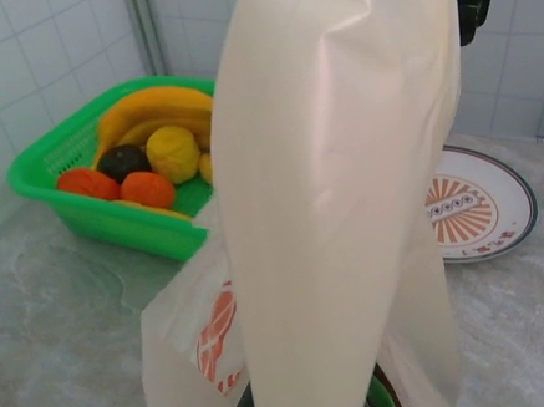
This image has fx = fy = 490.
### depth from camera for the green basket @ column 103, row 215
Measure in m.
0.515 m.

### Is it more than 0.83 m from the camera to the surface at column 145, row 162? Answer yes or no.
no

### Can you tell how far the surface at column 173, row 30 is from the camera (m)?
Looks like 0.838 m.

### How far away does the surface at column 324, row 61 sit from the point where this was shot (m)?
Around 0.071 m.

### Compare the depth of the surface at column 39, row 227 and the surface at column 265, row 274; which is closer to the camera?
The surface at column 265, row 274 sits closer.

